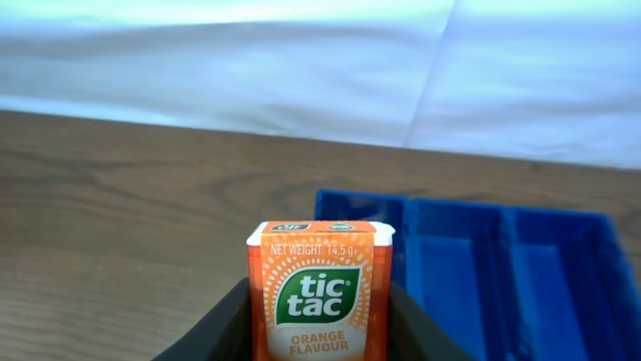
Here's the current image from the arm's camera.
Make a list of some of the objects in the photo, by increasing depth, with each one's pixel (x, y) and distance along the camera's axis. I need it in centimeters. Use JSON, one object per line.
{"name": "blue compartment tray", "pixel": [506, 283], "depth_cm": 31.5}
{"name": "white sheet", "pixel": [553, 80], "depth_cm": 33.0}

